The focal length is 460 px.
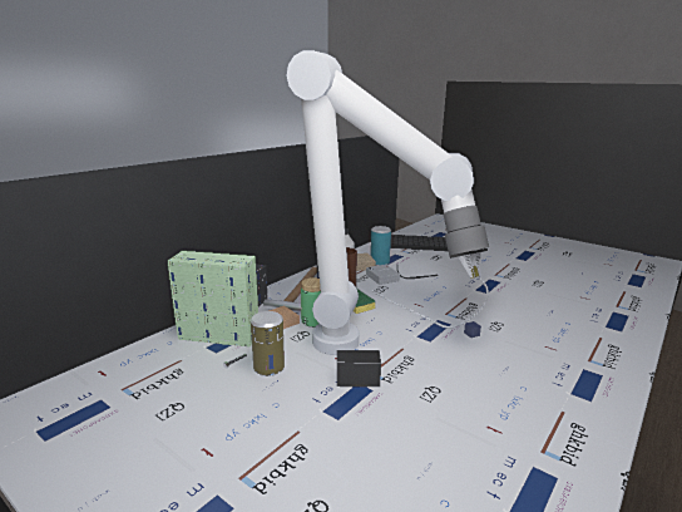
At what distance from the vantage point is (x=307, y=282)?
1.130m

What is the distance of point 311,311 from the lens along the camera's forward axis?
1.130m

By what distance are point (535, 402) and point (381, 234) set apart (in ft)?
2.468

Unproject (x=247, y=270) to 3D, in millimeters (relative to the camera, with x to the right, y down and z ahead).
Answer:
(-204, 32, 1011)

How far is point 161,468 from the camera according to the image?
723mm

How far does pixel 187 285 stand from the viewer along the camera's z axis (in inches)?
40.62

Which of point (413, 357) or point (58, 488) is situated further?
point (413, 357)

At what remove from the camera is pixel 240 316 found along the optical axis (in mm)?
1037

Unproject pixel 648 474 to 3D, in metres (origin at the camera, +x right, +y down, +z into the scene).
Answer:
(1.298, 0.923, 1.915)

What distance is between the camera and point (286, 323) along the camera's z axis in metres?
1.139

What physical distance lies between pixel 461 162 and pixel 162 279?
0.929 m

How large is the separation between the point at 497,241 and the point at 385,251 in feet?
1.790

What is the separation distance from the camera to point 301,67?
845 mm

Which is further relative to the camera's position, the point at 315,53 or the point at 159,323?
the point at 159,323

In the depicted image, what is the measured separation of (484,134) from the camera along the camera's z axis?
195.0cm

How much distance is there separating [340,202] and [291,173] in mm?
786

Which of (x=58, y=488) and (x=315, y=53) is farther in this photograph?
(x=315, y=53)
